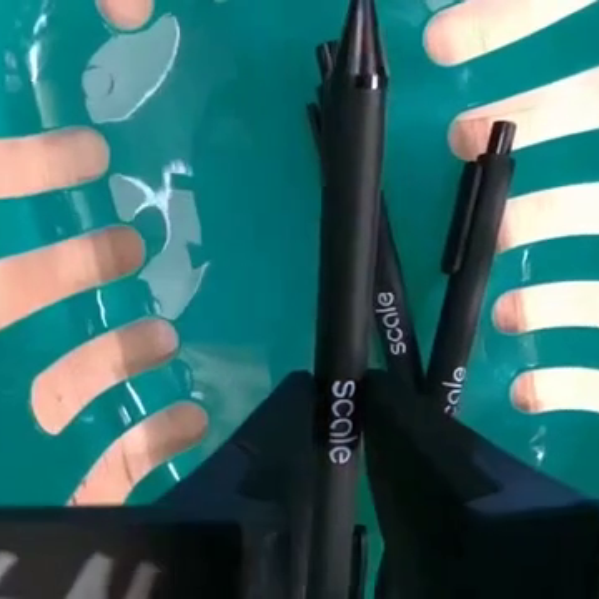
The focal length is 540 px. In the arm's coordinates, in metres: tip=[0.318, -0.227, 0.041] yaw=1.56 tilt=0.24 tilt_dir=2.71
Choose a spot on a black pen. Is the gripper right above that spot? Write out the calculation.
Black pen: at (343, 250)
Spot straight below the gripper: (343, 390)
Gap right in the image ≈ -0.004 m
Gap up in the image ≈ 0.029 m
Image right, in the arm's axes = (cos(yaw), sin(yaw)) = (cos(1.56), sin(1.56)) = (0.011, 1.000)
Image up, in the arm's axes = (-sin(yaw), cos(yaw)) = (-1.000, 0.011)
Move = gap right × image right + gap up × image up = -0.004 × (0.011, 1.000) + 0.029 × (-1.000, 0.011) = (-0.029, -0.004) m
New position = tip + move = (0.318, -0.227) + (-0.029, -0.004) = (0.289, -0.231) m
Distance to move = √((-0.029)² + (-0.004)²) = 0.029 m
Lined up (within 0.02 m)? 0.029 ≥ 0.02, so no
